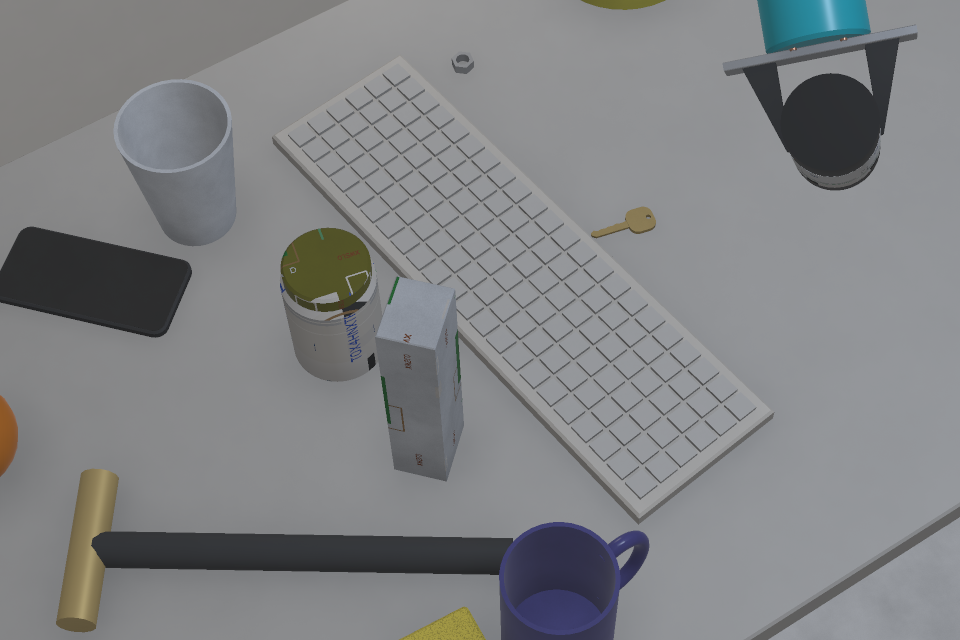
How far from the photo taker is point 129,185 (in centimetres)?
135.1

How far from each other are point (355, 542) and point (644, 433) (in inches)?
8.62

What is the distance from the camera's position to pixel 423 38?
1423 millimetres

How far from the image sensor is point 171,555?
3.803ft

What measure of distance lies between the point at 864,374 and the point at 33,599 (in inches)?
24.03

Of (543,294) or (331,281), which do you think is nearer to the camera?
(331,281)

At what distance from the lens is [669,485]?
1188 mm

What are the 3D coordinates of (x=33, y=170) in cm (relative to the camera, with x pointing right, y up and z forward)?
(-35.6, 11.9, 136.1)

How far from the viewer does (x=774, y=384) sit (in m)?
1.24

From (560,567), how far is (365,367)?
220 millimetres

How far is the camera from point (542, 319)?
1.26 m

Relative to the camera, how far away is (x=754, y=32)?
4.654ft

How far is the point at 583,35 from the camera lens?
142.1 centimetres

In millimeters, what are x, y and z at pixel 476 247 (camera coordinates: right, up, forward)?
(-3, 55, 1292)

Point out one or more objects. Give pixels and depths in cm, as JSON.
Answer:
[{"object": "mug", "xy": [565, 582], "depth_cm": 114.8}, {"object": "key", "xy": [631, 223], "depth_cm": 131.7}]

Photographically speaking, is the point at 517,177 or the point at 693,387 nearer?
the point at 693,387

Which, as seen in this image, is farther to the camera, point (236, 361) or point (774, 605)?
point (236, 361)

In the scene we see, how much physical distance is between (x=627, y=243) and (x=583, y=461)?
196 millimetres
